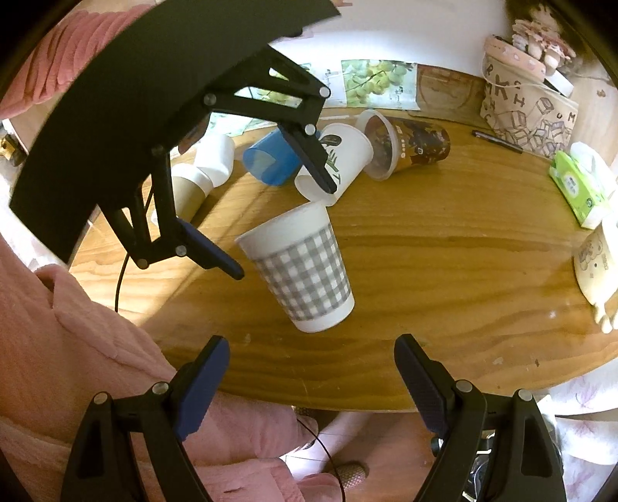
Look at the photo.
Q1. Can you tell how far the spot at pixel (490, 172) is from the camera? A rough figure will do.
A1. Around 0.26 m.

Q2. Let me know whether the spot at pixel (360, 72) is farther from the camera than 0.2 m.
A2. Yes.

Q3. what depth is the spot at pixel (153, 310) at
A rough figure will do.
A3. Around 0.25 m.

